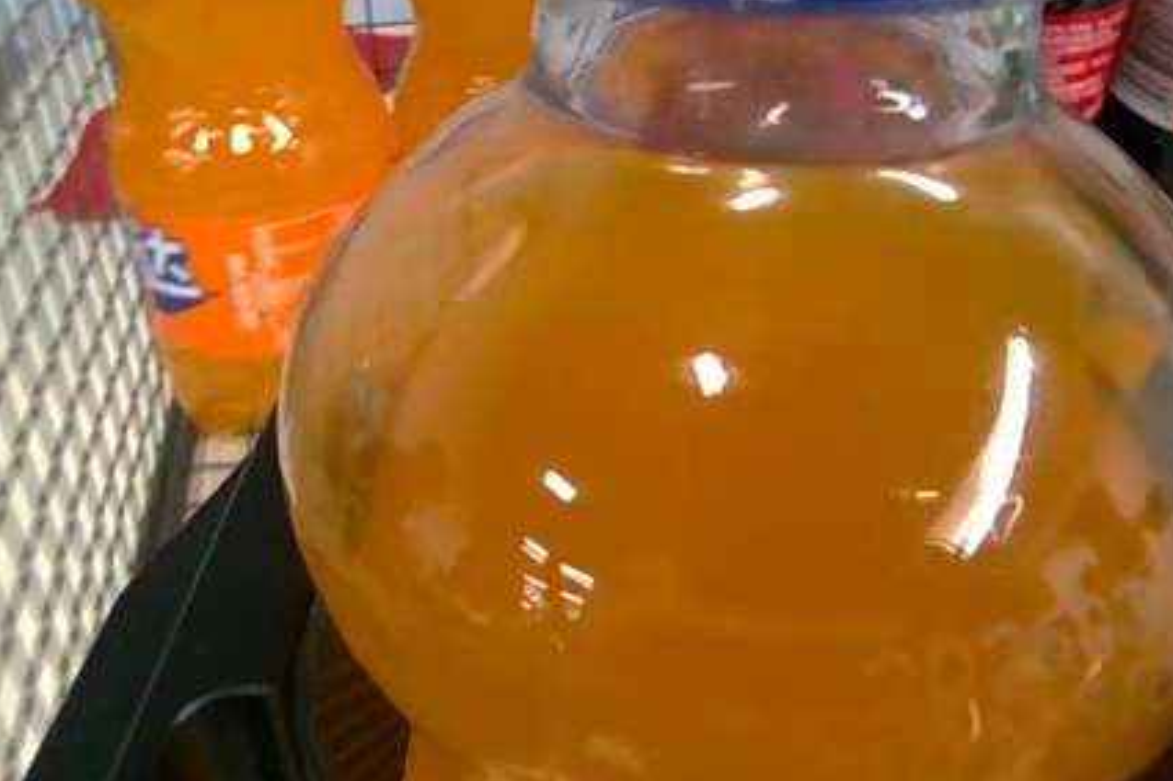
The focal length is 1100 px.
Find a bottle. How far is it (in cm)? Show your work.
Position in the image: (249, 139)
Edges: (121, 80), (345, 35)
Size in the image = √((345 - 121)² + (80 - 35)²) = 228 px
Physical size ≈ 5.0 cm
Depth = focal length · physical size / size in the image = 1100 · 5.0 / 228 = 24.1 cm
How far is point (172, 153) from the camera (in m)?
0.236
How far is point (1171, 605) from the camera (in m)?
0.060
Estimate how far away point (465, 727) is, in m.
0.061
